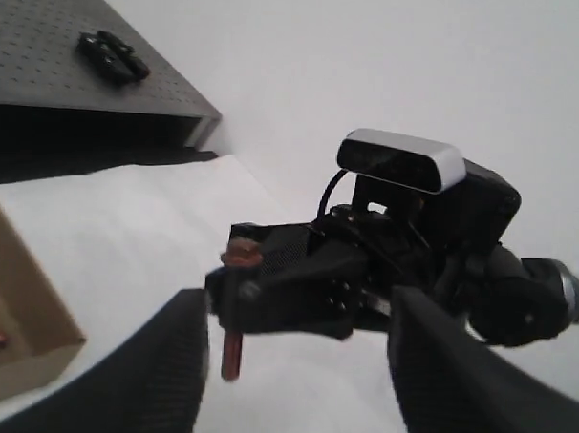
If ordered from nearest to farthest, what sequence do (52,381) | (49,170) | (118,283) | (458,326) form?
1. (458,326)
2. (52,381)
3. (118,283)
4. (49,170)

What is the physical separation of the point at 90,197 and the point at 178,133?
29.2 centimetres

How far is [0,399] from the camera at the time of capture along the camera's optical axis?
32.0 centimetres

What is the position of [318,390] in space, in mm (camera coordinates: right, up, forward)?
(35, -208, 577)

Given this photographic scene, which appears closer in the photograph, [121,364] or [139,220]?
[121,364]

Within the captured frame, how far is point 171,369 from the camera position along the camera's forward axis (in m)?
0.091

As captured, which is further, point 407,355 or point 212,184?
point 212,184

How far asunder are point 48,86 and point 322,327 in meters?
0.489

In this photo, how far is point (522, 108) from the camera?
2.284ft

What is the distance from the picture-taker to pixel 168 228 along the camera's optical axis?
608 mm

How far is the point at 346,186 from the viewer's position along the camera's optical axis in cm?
83.2

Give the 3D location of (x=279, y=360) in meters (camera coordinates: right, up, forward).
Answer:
(-0.012, -0.170, 0.567)

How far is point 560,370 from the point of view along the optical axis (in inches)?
29.32

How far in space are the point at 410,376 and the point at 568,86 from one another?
71.2 cm

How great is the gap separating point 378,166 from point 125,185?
438mm

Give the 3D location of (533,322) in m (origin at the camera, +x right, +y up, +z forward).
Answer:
(0.157, -0.068, 0.308)

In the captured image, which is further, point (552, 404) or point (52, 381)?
point (52, 381)

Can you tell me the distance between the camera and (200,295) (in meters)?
0.112

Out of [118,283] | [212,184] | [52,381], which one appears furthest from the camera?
[212,184]

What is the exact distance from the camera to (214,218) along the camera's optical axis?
0.708 m

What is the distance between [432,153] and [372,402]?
48.6 cm

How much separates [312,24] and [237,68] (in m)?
0.166

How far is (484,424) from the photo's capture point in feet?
0.219
